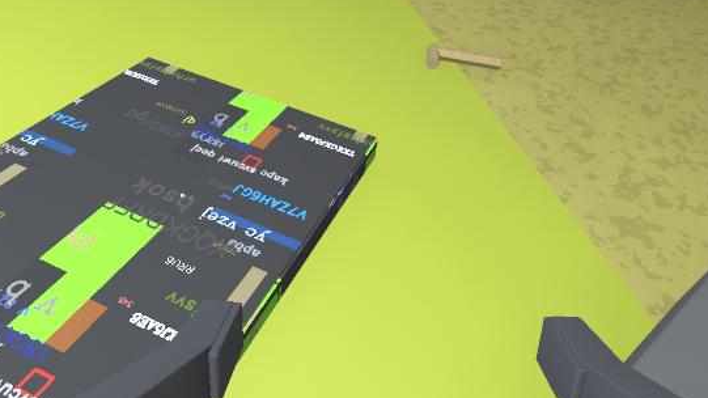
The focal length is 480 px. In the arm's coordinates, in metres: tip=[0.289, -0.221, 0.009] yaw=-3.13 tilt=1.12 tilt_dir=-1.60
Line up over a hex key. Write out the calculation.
Hex key: pixel (461, 58)
Where the gripper would land if lowered vertically: (374, 390)
Offset right in the picture ≈ 0.051 m
Offset up in the picture ≈ 0.208 m
Picture right, in the arm's axes = (cos(yaw), sin(yaw)) = (cos(-3.13), sin(-3.13)) = (-1.000, -0.012)
Picture up, in the arm's axes = (-sin(yaw), cos(yaw)) = (0.012, -1.000)
Move = offset right × picture right + offset up × picture up = 0.051 × (-1.000, -0.012) + 0.208 × (0.012, -1.000) = (-0.049, -0.209) m
Target = tip + move = (0.289, -0.221) + (-0.049, -0.209) = (0.240, -0.430) m
Distance to move = √((-0.049)² + (-0.209)²) = 0.215 m
Already lined up (within 0.02 m)? 0.215 ≥ 0.02, so no
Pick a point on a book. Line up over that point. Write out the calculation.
Book: pixel (127, 242)
Where the gripper would land if lowered vertically: (374, 390)
Offset right in the picture ≈ -0.084 m
Offset up in the picture ≈ 0.039 m
Picture right, in the arm's axes = (cos(yaw), sin(yaw)) = (cos(-3.13), sin(-3.13)) = (-1.000, -0.012)
Picture up, in the arm's axes = (-sin(yaw), cos(yaw)) = (0.012, -1.000)
Move = offset right × picture right + offset up × picture up = -0.084 × (-1.000, -0.012) + 0.039 × (0.012, -1.000) = (0.084, -0.038) m
Target = tip + move = (0.289, -0.221) + (0.084, -0.038) = (0.373, -0.259) m
Distance to move = √(0.084² + (-0.038)²) = 0.092 m
Already lined up (within 0.02 m)? 0.092 ≥ 0.02, so no
